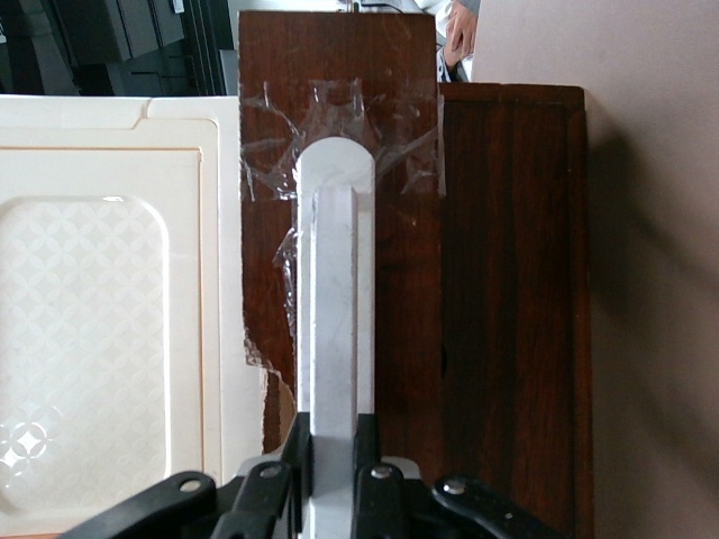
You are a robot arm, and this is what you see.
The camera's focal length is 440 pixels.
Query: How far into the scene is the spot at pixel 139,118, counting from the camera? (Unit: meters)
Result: 0.278 meters
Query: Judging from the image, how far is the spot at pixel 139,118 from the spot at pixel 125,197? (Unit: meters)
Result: 0.051 meters
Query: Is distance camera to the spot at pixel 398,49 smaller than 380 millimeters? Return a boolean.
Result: True
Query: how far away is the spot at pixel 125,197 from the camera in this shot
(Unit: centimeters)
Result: 27.9 centimeters
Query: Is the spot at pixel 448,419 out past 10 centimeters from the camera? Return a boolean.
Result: True
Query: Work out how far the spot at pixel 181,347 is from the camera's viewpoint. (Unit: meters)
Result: 0.281 meters
